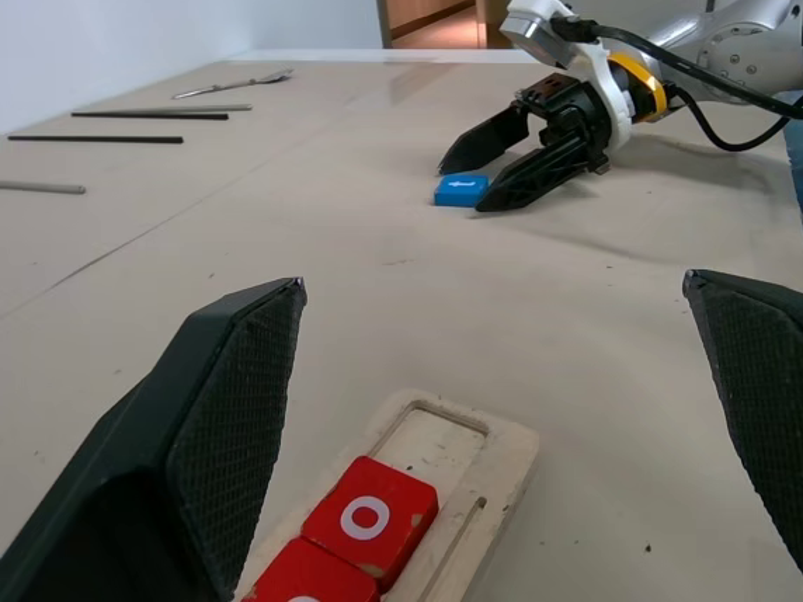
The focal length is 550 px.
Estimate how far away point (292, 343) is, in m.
0.099
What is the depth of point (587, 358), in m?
0.238
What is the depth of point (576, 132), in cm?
34.3
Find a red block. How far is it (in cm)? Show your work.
Location: (372, 521)
Endpoints: (345, 558), (403, 474)
Size in pixels = sqrt((403 - 345)^2 + (558 - 474)^2) = 102 px
Real size: about 2.9 cm
Depth = focal length * real size / size in pixels = 550 * 2.9 / 102 = 15.6 cm
